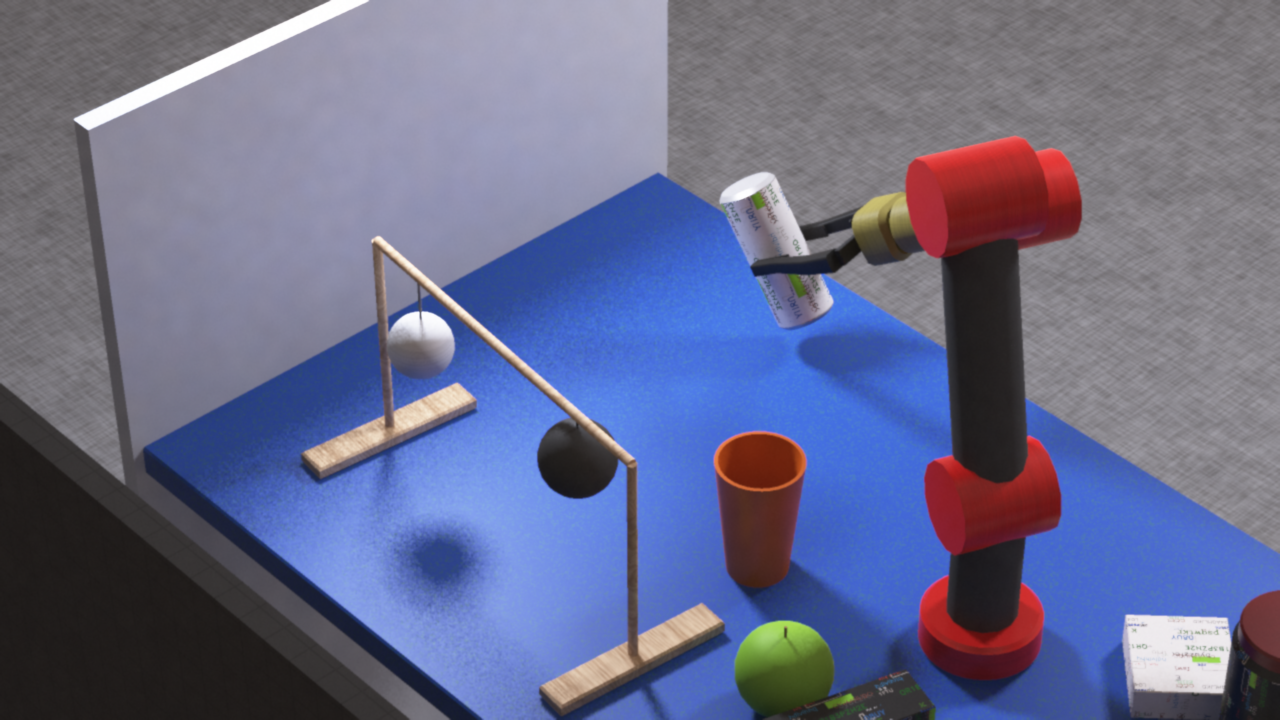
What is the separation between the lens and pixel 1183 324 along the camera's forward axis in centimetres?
396.3

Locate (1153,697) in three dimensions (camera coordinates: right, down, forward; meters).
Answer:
(0.394, 0.259, 2.352)

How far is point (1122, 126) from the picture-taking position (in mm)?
4321

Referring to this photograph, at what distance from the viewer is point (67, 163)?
425.7cm

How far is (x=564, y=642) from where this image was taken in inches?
95.84

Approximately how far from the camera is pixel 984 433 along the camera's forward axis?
228.8 cm

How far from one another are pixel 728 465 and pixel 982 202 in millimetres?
372

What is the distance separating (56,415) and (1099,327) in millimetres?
1334

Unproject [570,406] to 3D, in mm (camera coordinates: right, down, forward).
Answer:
(-53, 35, 2333)

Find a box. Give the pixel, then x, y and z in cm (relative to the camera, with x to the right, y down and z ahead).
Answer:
(1175, 666), at (41.4, 23.7, 236.9)

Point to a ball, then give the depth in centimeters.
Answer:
(575, 460), 232.7 centimeters

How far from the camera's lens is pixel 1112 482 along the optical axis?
258.5 centimetres

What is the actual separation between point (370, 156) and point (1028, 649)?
0.72 metres

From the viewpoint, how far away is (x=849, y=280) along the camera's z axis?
4039mm

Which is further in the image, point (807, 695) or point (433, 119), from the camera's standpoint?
point (433, 119)

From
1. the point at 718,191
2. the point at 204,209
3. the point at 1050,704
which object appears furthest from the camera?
the point at 718,191

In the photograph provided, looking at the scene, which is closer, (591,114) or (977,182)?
(977,182)

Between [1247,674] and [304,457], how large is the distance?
32.61 inches

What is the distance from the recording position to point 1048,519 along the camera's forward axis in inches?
91.47
